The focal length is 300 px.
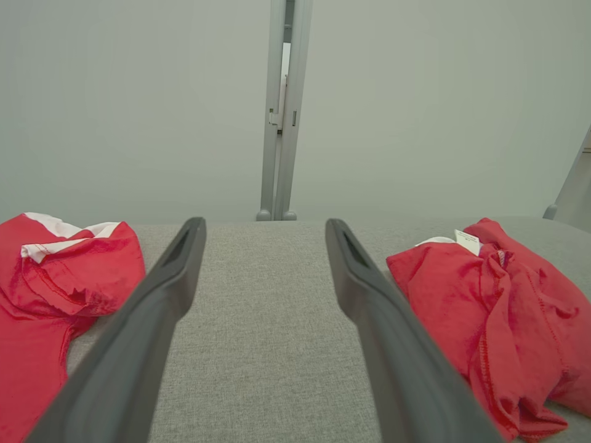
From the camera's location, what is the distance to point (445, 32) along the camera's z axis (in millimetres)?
724

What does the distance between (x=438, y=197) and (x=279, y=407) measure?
2.870 feet

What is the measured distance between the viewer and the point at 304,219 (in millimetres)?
852

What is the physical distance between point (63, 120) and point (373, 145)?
0.737 meters

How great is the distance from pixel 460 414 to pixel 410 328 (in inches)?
0.71

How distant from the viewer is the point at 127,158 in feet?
2.141

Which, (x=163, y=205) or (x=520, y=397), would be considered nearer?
(x=520, y=397)

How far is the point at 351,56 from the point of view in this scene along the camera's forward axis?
2.250 ft

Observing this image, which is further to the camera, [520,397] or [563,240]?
[563,240]

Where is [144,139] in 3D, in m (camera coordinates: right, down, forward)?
(-0.342, -0.189, 0.646)

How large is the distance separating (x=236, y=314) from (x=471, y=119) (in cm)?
85.9

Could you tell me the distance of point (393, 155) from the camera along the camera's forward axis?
836mm

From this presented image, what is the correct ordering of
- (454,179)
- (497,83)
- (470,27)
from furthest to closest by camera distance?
(454,179), (497,83), (470,27)

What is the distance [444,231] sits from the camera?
1.683 feet

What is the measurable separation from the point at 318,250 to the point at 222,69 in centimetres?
46.8

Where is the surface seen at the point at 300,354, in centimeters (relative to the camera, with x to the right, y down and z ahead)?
(0.4, 11.0, 25.6)

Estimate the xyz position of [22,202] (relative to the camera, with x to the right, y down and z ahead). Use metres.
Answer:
(-0.643, -0.045, 0.623)

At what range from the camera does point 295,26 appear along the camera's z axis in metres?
0.625

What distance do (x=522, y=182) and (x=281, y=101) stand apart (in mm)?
827

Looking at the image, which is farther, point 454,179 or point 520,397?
point 454,179

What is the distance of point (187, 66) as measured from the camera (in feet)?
1.985

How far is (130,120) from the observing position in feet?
2.029

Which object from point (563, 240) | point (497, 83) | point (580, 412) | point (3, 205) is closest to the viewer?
point (580, 412)
